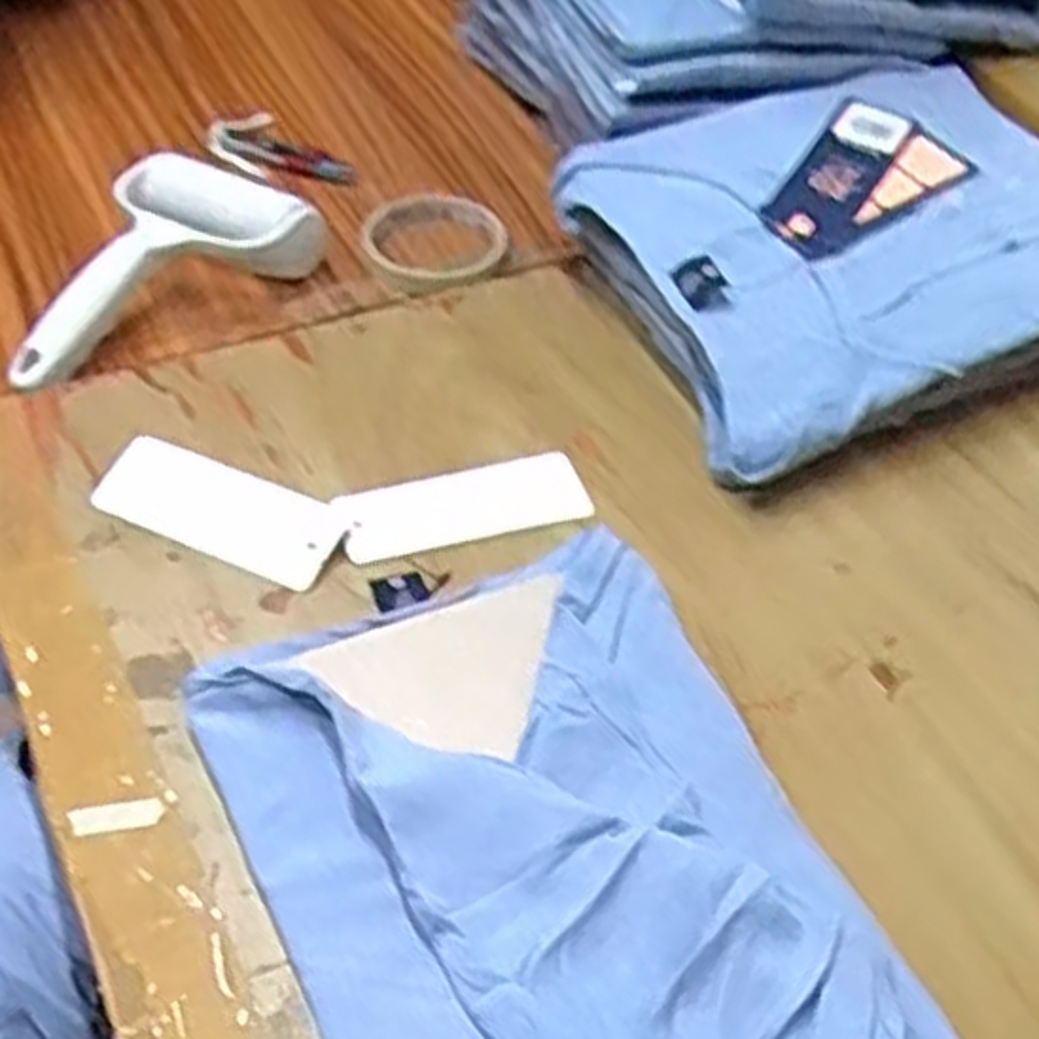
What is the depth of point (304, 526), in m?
0.605
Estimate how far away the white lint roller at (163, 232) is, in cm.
68.5
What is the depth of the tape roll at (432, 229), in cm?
74.5
